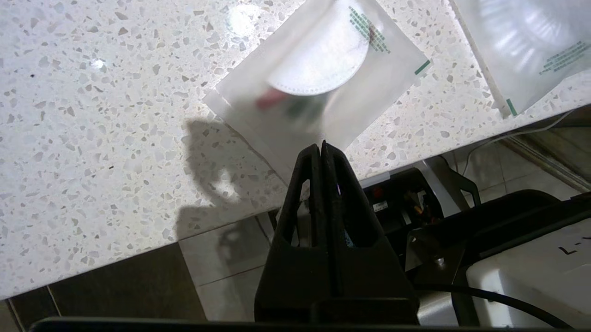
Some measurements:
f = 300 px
The z-distance from the camera to the table seen at (92, 138) is 0.15 m.
The z-distance from the camera to the disc packet seen at (318, 79) is 0.15 m.
The estimated depth of pixel (36, 249) from the camera is 0.15 m.
From where the picture was taken, pixel (413, 115) is about 0.16 m away.
